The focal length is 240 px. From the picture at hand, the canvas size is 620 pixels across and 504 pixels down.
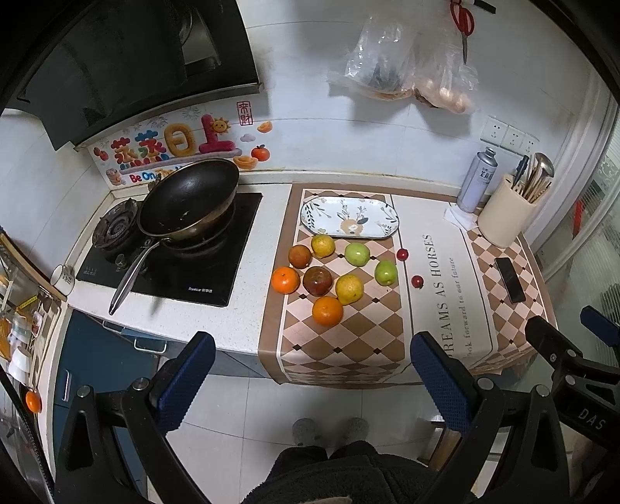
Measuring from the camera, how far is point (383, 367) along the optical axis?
1.561 ft

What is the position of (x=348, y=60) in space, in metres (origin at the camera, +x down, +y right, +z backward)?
(-0.503, 0.090, -0.425)

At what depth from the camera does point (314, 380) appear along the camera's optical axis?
0.609 meters

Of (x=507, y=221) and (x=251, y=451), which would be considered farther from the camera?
(x=251, y=451)

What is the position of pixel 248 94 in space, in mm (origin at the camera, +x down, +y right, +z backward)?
(-418, -157, -462)

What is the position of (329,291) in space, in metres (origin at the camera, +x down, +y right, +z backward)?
(0.065, 0.042, -0.548)

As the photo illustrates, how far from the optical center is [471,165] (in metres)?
0.618

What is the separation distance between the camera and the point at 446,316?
1.629 ft

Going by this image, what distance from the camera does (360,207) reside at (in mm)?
694

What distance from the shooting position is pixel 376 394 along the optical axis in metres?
1.062

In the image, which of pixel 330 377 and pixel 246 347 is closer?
pixel 246 347

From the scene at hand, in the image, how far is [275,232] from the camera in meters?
0.658

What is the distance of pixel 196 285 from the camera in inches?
21.86

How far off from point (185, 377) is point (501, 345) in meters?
0.663

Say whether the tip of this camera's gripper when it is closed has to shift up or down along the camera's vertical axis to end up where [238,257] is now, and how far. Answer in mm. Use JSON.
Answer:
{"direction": "up", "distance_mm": 50}

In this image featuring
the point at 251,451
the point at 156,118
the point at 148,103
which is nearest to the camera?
the point at 148,103

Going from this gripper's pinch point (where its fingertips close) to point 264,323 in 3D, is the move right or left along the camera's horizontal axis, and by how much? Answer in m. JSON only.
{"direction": "left", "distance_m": 0.103}

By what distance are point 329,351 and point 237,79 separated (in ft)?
2.164

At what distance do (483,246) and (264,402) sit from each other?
1180mm

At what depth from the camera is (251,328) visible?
19.62 inches

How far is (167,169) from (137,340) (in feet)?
2.063

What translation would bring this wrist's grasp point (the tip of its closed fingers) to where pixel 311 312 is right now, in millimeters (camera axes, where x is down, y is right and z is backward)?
(73, 0, -388)

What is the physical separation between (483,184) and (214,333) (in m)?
0.889

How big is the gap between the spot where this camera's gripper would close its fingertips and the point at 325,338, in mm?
375

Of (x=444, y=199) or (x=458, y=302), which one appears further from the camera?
(x=444, y=199)

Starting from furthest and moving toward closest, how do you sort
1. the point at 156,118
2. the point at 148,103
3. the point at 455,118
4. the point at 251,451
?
the point at 251,451 → the point at 156,118 → the point at 455,118 → the point at 148,103

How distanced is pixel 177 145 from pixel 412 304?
0.884 m
